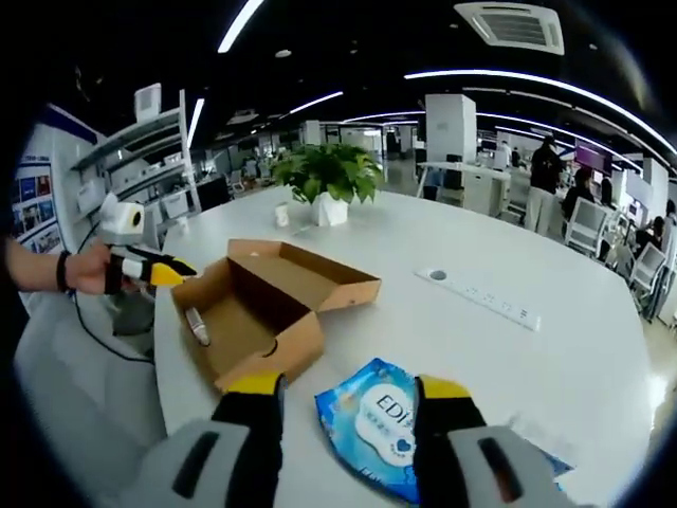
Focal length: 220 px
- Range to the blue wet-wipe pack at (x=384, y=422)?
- Roughly 19.0 centimeters.
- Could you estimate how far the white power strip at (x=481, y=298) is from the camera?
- Approximately 39.1 centimeters.
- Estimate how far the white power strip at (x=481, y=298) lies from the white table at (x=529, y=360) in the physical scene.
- Estimated: 16.8 centimeters.
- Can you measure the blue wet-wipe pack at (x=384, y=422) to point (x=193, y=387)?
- Just about 29.2 centimeters.
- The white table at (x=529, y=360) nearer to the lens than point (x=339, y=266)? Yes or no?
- yes
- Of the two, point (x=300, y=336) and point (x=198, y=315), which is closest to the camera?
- point (x=300, y=336)
